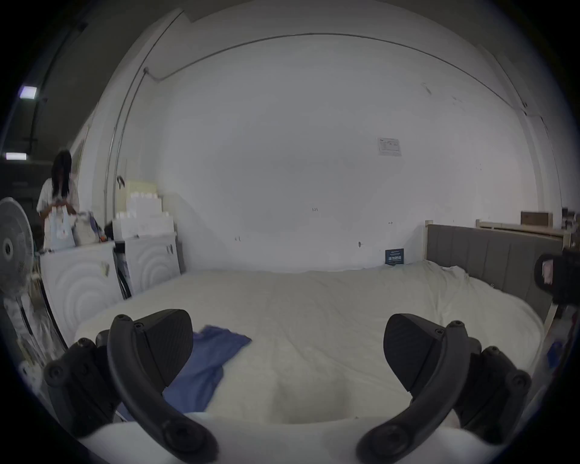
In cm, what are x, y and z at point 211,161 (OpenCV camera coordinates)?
(-72.1, -64.8, 137.2)

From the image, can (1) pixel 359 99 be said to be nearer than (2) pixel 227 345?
No

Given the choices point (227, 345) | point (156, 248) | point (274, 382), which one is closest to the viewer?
point (274, 382)

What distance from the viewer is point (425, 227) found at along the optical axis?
113.4 cm

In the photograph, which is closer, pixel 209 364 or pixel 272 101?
pixel 209 364

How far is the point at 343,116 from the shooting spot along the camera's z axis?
1.19 metres

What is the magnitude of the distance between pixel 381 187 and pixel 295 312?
1.13 meters

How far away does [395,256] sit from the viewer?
1.23m

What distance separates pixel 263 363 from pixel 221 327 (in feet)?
0.84

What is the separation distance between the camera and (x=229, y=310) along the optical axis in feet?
2.25

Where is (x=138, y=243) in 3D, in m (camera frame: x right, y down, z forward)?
(-1.086, 0.078, 0.912)

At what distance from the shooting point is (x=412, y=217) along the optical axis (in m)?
1.19

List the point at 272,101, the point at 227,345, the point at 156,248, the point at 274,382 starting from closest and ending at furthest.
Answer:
the point at 274,382
the point at 227,345
the point at 156,248
the point at 272,101

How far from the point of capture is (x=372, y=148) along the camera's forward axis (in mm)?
1191

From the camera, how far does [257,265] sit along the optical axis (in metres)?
1.38

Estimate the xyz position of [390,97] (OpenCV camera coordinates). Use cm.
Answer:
(94.4, -128.4, 109.7)

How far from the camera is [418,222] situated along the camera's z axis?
118.5cm

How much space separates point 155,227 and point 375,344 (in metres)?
1.61

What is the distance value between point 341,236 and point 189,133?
1774mm

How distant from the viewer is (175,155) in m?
1.42

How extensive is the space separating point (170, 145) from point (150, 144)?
0.41 m

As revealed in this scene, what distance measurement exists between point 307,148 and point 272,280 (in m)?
1.03
